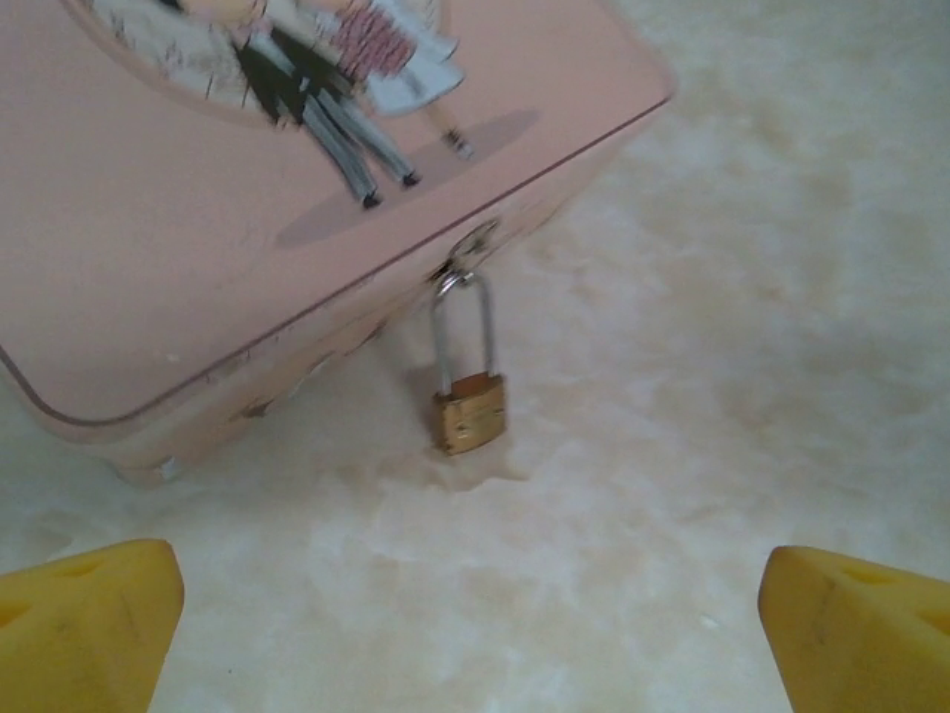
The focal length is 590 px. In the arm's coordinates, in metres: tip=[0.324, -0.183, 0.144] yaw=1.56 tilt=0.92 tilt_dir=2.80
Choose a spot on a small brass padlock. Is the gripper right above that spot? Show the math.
Small brass padlock: at (471, 412)
Spot straight below the gripper: (322, 589)
Offset right in the image ≈ 0.045 m
Offset up in the image ≈ 0.063 m
Image right, in the arm's axes = (cos(yaw), sin(yaw)) = (cos(1.56), sin(1.56)) = (0.011, 1.000)
Image up, in the arm's axes = (-sin(yaw), cos(yaw)) = (-1.000, 0.011)
Move = offset right × image right + offset up × image up = 0.045 × (0.011, 1.000) + 0.063 × (-1.000, 0.011) = (-0.063, 0.046) m
Goal = tip + move = (0.324, -0.183) + (-0.063, 0.046) = (0.261, -0.137) m
Length of the move = √((-0.063)² + 0.046²) = 0.078 m
Lined up (within 0.02 m)? 0.078 ≥ 0.02, so no
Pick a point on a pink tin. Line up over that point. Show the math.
Pink tin: at (180, 239)
Spot straight below the gripper: (322, 589)
Offset right in the image ≈ -0.058 m
Offset up in the image ≈ 0.076 m
Image right, in the arm's axes = (cos(yaw), sin(yaw)) = (cos(1.56), sin(1.56)) = (0.011, 1.000)
Image up, in the arm's axes = (-sin(yaw), cos(yaw)) = (-1.000, 0.011)
Move = offset right × image right + offset up × image up = -0.058 × (0.011, 1.000) + 0.076 × (-1.000, 0.011) = (-0.077, -0.057) m
Goal = tip + move = (0.324, -0.183) + (-0.077, -0.057) = (0.247, -0.240) m
Length of the move = √((-0.077)² + (-0.057)²) = 0.096 m
Lined up before the move (within 0.02 m)? 0.096 ≥ 0.02, so no
